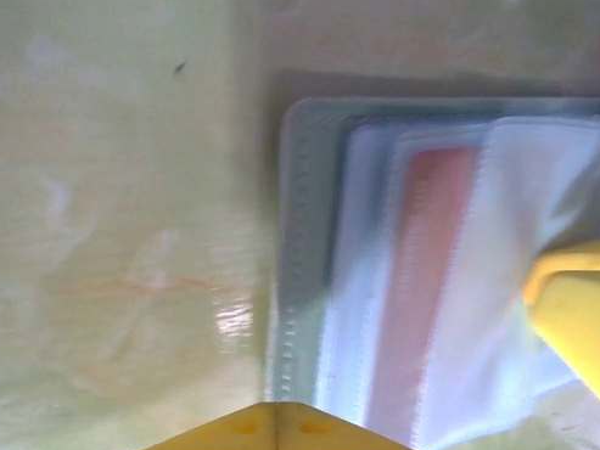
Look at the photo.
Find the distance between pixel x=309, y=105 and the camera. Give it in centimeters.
9.2 cm
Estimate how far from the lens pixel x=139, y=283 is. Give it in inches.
3.4 in
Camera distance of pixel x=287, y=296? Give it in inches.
4.1 in
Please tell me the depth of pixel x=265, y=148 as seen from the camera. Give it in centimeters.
9.0 cm
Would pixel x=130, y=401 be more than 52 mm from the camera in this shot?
yes
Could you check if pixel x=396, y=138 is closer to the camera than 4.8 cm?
no
